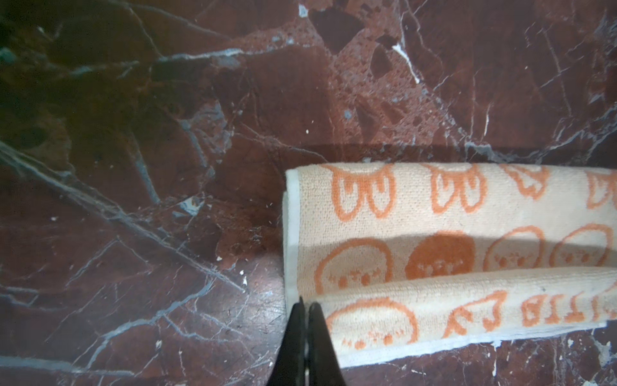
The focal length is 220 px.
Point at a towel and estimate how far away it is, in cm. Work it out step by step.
Pixel: (438, 256)
Edge pixels: (449, 163), (451, 348)
Size in pixels = √((451 − 449)² + (348 − 163)²) = 185 px
Real size ≈ 10.6 cm
Distance from the camera = focal length × real size / size in pixels = 220 × 10.6 / 185 = 12.6 cm
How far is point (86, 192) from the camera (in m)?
0.11
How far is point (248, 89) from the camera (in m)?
0.12
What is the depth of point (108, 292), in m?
0.12
